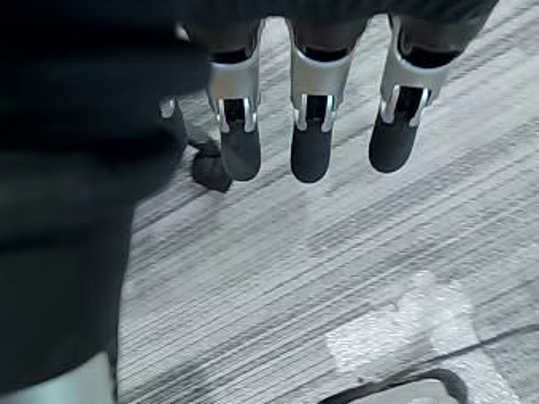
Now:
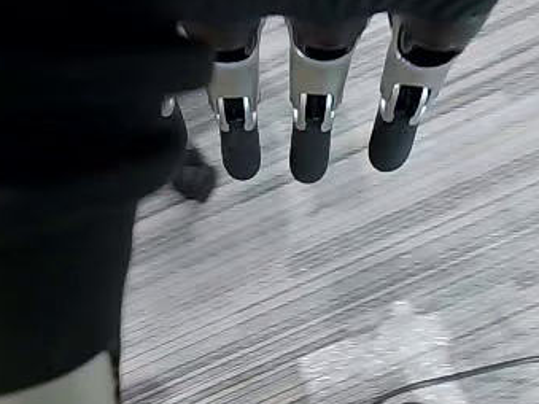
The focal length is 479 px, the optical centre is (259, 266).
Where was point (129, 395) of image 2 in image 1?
[172, 376]
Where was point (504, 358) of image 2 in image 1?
[531, 322]
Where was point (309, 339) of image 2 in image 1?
[334, 315]
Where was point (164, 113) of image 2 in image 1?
on the gripper
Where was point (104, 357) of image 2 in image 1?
on the gripper
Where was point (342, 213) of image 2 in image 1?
[359, 190]
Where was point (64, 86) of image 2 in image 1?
on the gripper
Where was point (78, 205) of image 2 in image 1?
on the gripper
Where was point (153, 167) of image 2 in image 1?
on the gripper
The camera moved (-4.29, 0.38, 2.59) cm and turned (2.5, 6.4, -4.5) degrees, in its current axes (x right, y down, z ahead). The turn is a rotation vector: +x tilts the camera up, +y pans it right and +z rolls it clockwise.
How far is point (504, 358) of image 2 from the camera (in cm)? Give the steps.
In image 1: (531, 322)
Lens distortion: small
Without the rotation = (531, 322) rotated by (-2.5, -6.4, 4.5) degrees = (460, 358)
Shift in x = 460 - 504 = -44 px
Pixels from centre = 460 - 259 = 201 px
Depth = (focal length · move right - pixels from centre · move ahead) / shift = (479 · (-4.29) - 201 · 2.59) / (-44) = (-2054.91 - 520.59) / (-44) = -2575.5 / (-44) = 58.5 cm
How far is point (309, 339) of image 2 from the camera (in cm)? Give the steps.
In image 1: (334, 315)
Lens distortion: small
Without the rotation = (334, 315) rotated by (-2.5, -6.4, 4.5) degrees = (275, 339)
Shift in x = 275 - 309 = -34 px
Pixels from centre = 275 - 259 = 16 px
Depth = (focal length · move right - pixels from centre · move ahead) / shift = (479 · (-4.29) - 16 · 2.59) / (-34) = (-2054.91 - 41.44) / (-34) = -2096.35 / (-34) = 61.7 cm
